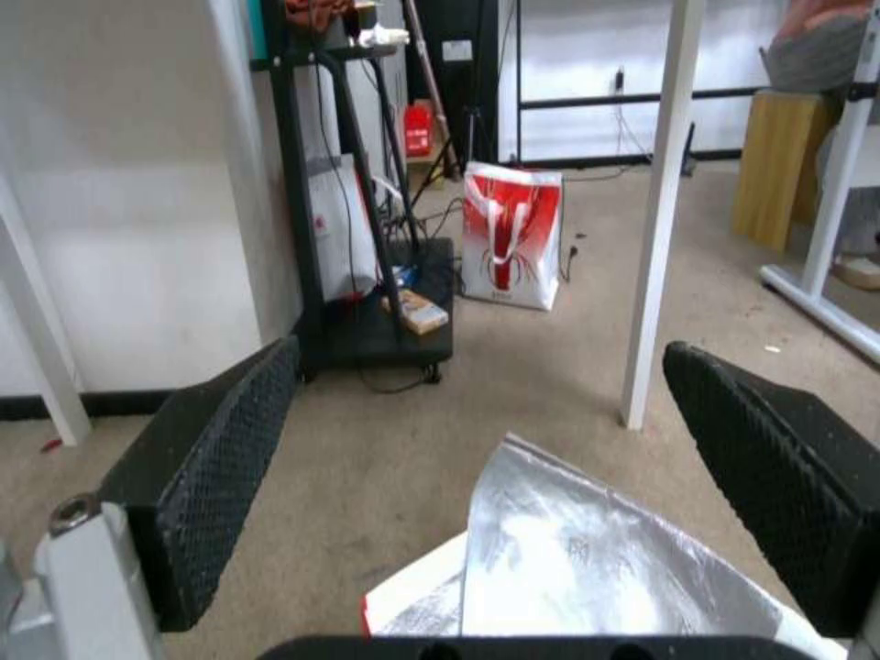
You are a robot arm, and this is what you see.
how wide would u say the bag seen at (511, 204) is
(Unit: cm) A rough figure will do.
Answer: 28 cm
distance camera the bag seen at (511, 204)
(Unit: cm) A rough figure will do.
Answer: 126 cm
